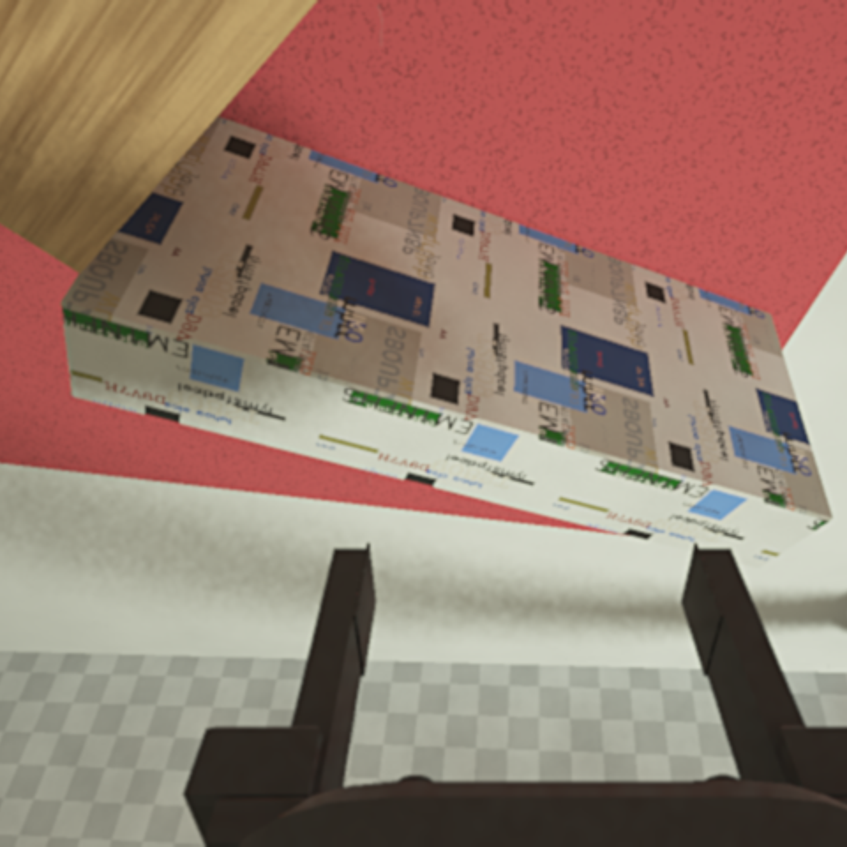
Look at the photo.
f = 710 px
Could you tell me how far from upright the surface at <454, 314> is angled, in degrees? 0
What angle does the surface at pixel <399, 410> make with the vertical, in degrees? 88
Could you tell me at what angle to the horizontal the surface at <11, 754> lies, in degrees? 90
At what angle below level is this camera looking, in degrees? 39
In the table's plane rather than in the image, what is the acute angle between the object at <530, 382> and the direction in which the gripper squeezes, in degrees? 21
